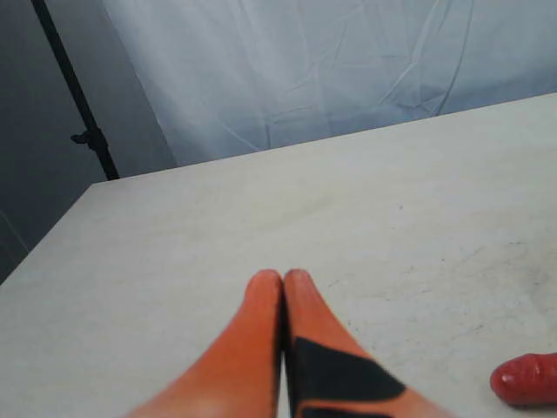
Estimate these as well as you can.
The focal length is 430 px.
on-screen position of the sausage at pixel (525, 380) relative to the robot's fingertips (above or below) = Below.
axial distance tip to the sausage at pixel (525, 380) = 9.8 cm.
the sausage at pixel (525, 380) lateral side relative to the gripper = Right.
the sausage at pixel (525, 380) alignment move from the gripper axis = Right 14.4 cm; down 12.3 cm.
